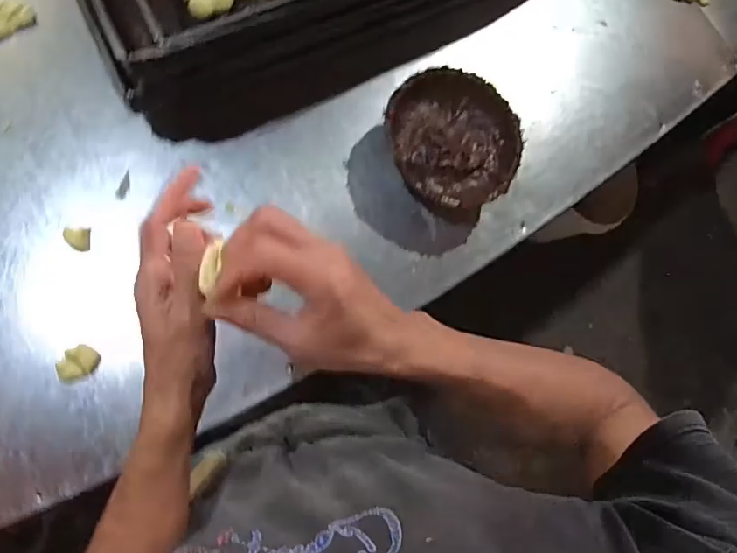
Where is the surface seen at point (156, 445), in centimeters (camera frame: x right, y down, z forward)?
(-14.2, 11.9, 33.8)

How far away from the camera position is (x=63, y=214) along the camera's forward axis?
67.8 cm

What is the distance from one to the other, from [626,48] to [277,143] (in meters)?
0.722

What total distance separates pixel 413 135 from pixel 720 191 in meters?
1.801

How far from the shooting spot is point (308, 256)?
0.306 metres

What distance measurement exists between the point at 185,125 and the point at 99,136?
0.135m

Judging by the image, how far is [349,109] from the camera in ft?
2.627

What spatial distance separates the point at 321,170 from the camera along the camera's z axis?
0.757 metres

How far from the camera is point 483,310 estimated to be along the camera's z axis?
1.833 m

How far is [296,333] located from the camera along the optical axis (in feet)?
1.086

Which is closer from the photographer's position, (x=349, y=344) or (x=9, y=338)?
(x=349, y=344)

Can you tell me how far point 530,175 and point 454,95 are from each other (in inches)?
6.83

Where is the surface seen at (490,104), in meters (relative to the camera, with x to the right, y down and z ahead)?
(0.193, -0.256, 0.776)

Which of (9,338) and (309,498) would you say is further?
(9,338)

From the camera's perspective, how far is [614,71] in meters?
0.897

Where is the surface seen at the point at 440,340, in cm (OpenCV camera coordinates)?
(5.0, 4.4, 36.9)

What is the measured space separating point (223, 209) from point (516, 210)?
1.436 ft

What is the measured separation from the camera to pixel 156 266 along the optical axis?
0.339 m

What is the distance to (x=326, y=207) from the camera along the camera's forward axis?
2.460ft

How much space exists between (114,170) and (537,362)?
0.609m
